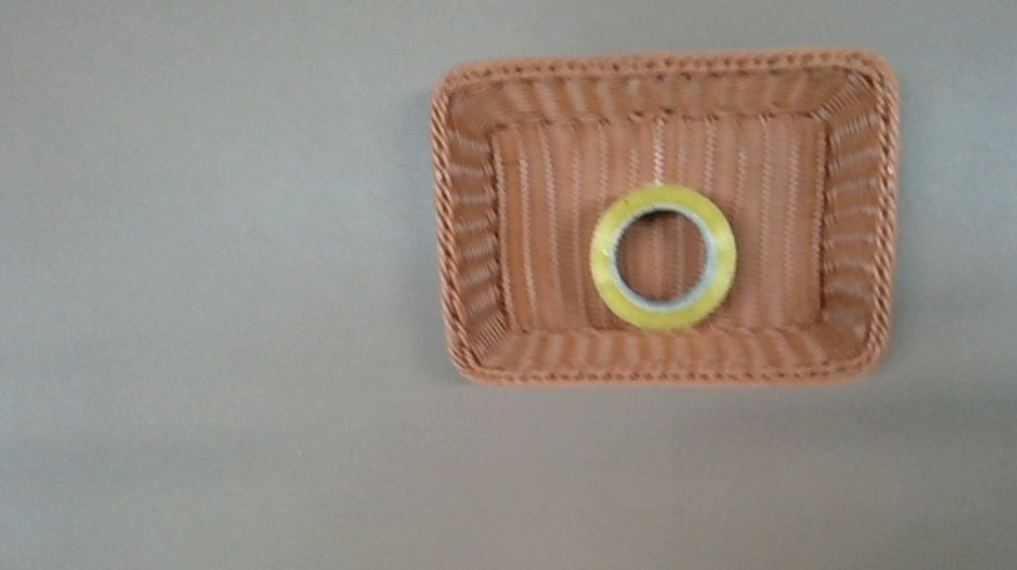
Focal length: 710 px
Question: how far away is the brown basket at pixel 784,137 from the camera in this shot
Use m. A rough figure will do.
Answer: 0.57 meters

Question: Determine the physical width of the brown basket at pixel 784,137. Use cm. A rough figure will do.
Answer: 24 centimeters

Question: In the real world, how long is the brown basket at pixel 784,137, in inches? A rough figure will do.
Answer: 13 inches

